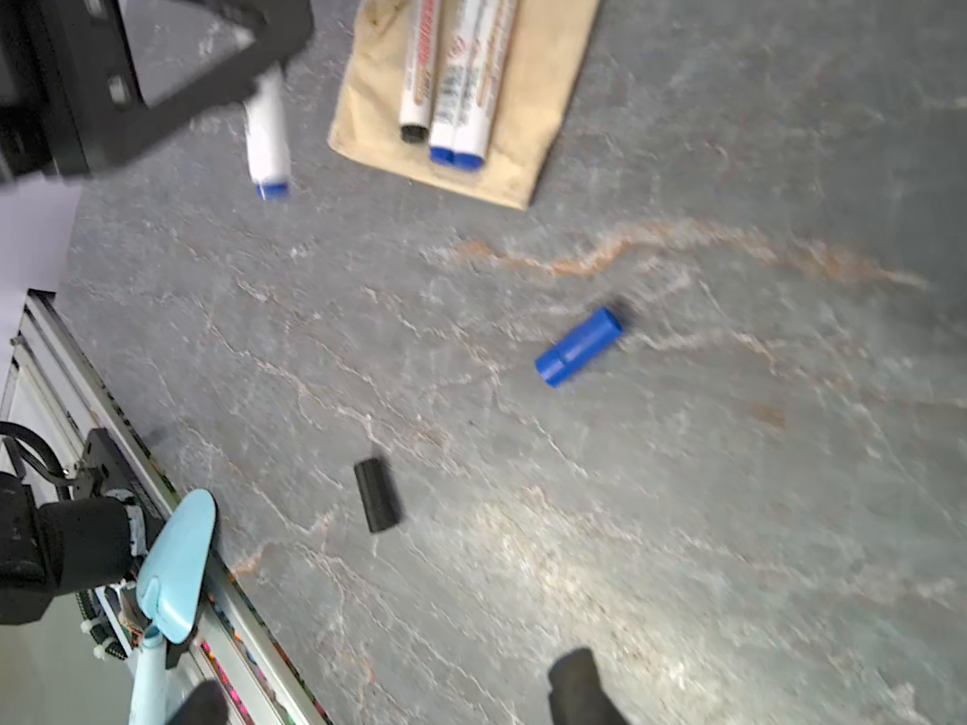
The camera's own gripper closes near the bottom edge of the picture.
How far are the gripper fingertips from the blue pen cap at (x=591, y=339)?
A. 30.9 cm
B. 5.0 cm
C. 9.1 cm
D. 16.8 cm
D
